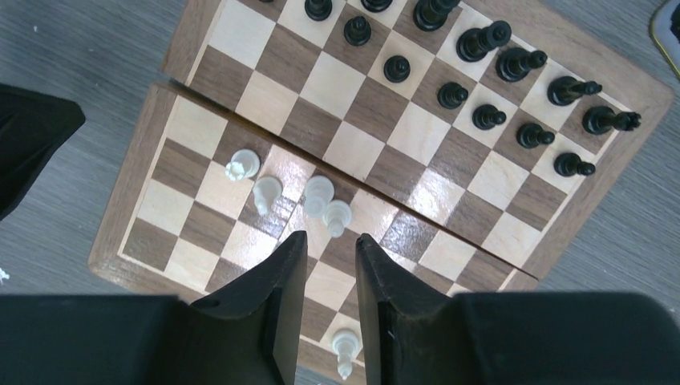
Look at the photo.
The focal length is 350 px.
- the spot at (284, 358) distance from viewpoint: 9 cm
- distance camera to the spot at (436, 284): 24 cm
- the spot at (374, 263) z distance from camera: 10 cm
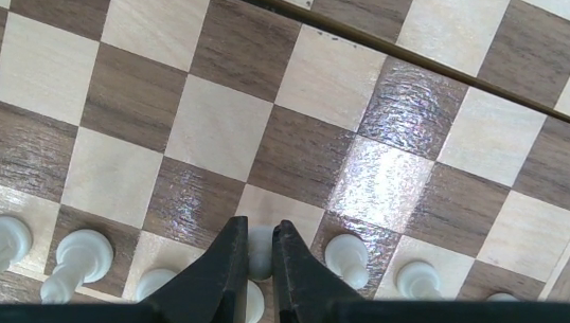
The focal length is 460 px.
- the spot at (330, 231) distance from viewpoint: 17 cm
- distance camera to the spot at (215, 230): 17 cm
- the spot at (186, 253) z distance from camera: 17 cm
